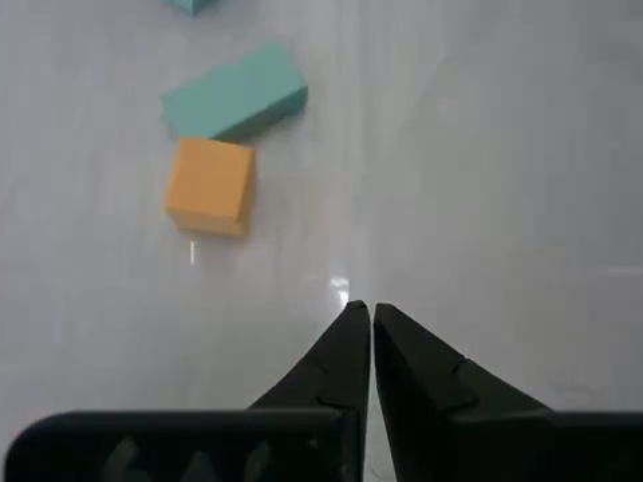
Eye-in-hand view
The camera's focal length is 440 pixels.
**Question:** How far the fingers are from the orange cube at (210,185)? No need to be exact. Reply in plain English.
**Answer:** Straight-line range from the fingertips to the orange cube at (210,185): 4in.

